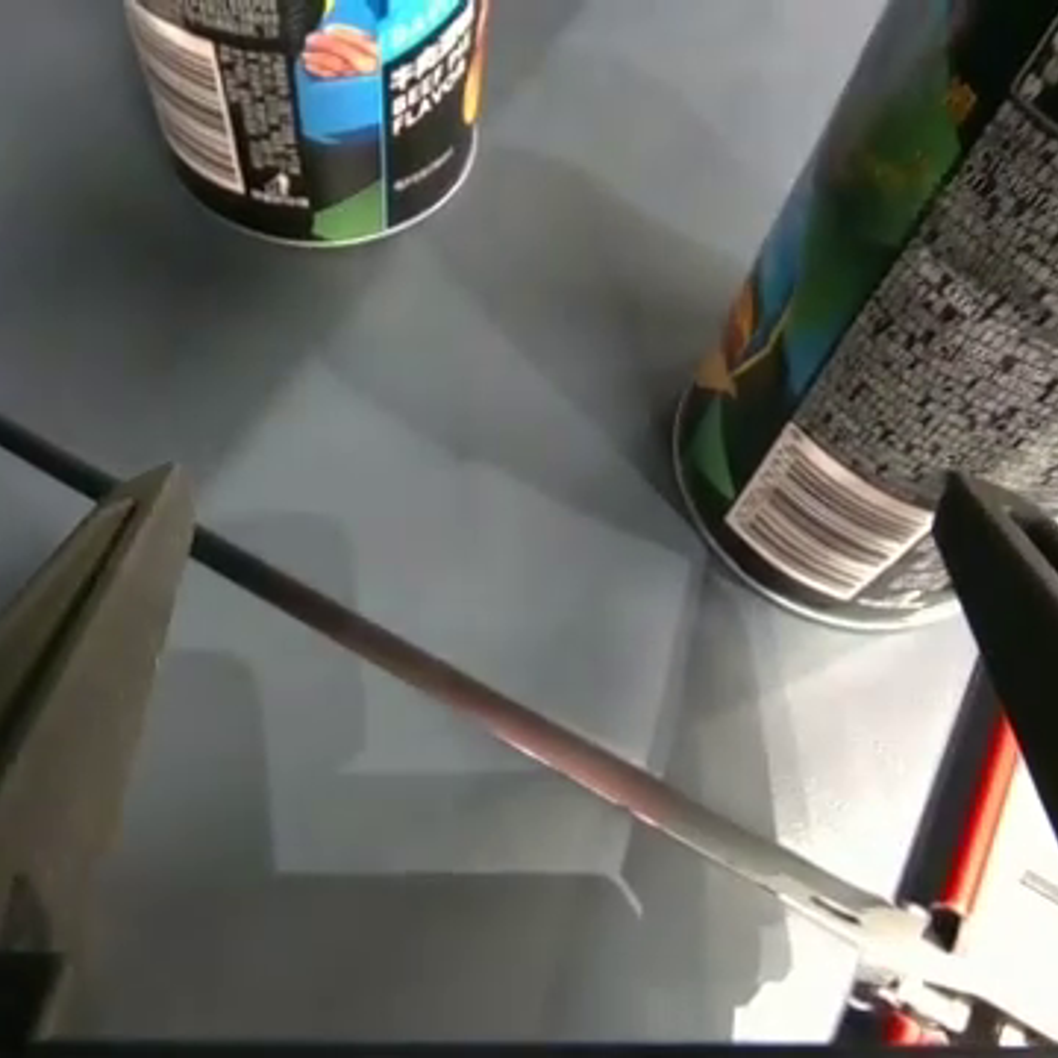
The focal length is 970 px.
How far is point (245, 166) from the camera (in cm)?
18.3
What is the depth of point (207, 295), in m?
0.194
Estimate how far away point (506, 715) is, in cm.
16.3
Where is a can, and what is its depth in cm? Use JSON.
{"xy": [312, 92], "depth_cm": 16.7}
